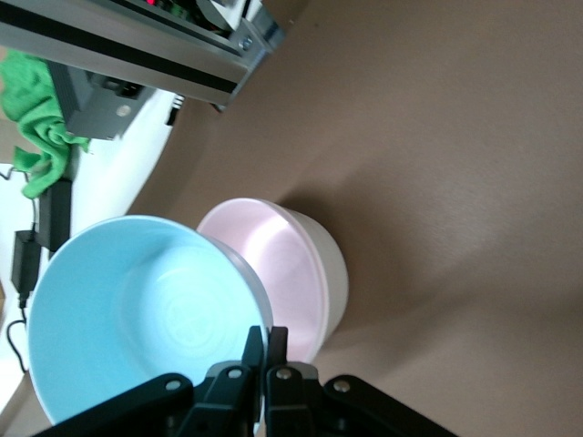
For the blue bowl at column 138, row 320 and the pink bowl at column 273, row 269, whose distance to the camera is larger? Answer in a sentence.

Of the blue bowl at column 138, row 320 and the pink bowl at column 273, row 269, the one with the larger depth is the pink bowl.

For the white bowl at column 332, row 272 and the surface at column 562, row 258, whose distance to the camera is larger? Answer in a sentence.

Of the white bowl at column 332, row 272 and the surface at column 562, row 258, the one with the larger depth is the white bowl at column 332, row 272.

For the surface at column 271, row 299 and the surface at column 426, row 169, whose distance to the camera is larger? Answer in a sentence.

Of the surface at column 271, row 299 and the surface at column 426, row 169, the one with the larger depth is the surface at column 271, row 299.

